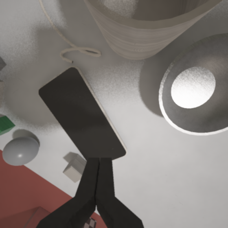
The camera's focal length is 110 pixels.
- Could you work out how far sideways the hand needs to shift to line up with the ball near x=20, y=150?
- Left by 11.8 cm.
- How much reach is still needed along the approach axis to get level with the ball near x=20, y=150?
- About 5.1 cm.
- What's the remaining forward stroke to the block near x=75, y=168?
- About 4.8 cm.
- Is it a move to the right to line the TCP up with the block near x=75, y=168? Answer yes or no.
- No.
